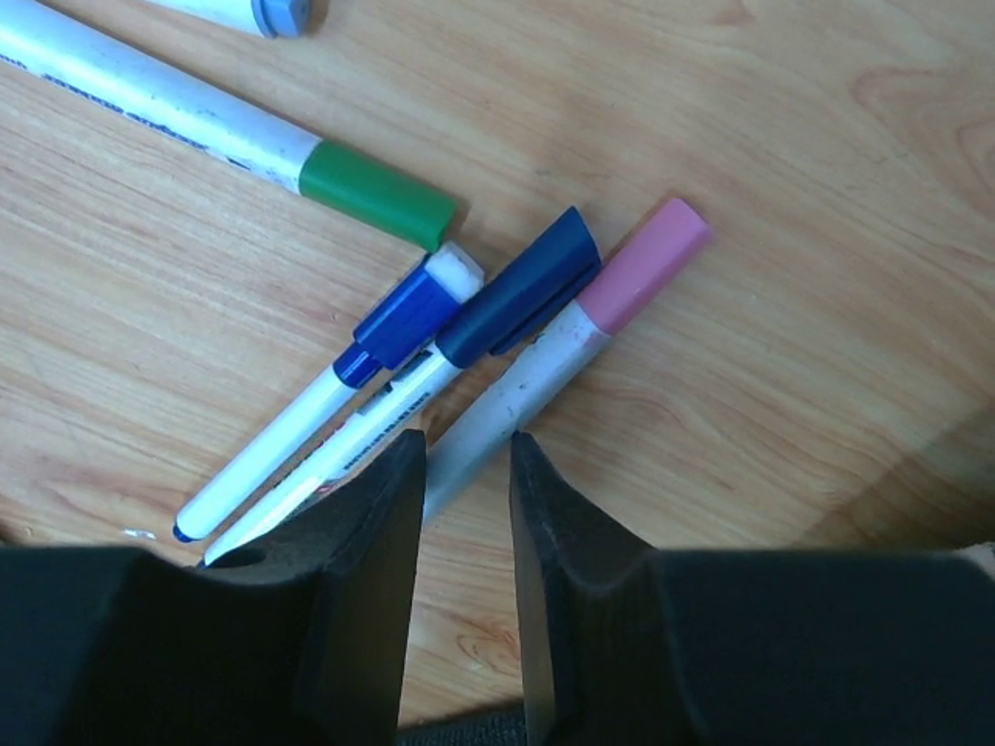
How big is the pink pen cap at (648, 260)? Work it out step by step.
Physical span ≈ 3.0 cm
Edges: (592, 320), (694, 213)
Span in the image = √((694 − 592)² + (320 − 213)²) = 148 px
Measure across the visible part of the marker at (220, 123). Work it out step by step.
Physical span ≈ 1.2 cm
Edges: (207, 153), (233, 96)
Span in the image = √((233 − 207)² + (153 − 96)²) = 63 px
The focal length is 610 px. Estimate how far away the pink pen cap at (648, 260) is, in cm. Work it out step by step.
Depth = focal length × physical span ÷ span in the image = 610 × 3.0 ÷ 148 = 12.4 cm
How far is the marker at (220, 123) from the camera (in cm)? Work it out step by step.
Depth = focal length × physical span ÷ span in the image = 610 × 1.2 ÷ 63 = 11.6 cm
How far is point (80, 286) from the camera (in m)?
0.142
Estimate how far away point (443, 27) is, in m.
0.117
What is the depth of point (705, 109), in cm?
12.1
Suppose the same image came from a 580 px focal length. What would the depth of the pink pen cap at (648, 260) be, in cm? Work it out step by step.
Depth = focal length × physical span ÷ span in the image = 580 × 3.0 ÷ 148 = 11.8 cm
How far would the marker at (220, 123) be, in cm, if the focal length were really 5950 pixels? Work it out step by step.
Depth = focal length × physical span ÷ span in the image = 5950 × 1.2 ÷ 63 = 113.3 cm
